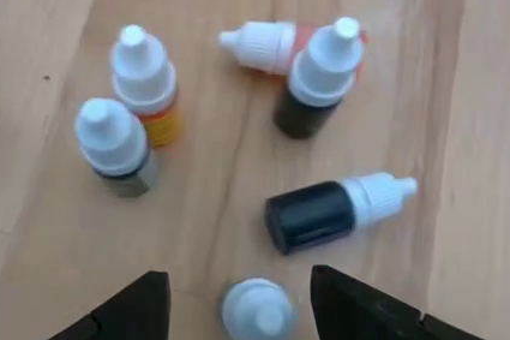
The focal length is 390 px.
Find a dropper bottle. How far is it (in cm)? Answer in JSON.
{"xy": [321, 77], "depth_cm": 10.5}
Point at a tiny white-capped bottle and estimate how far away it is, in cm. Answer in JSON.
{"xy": [145, 89], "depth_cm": 10.4}
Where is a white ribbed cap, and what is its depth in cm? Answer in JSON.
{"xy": [379, 192], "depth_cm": 12.0}
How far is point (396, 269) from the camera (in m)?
0.130
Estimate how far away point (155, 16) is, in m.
0.148
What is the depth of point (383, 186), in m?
0.121
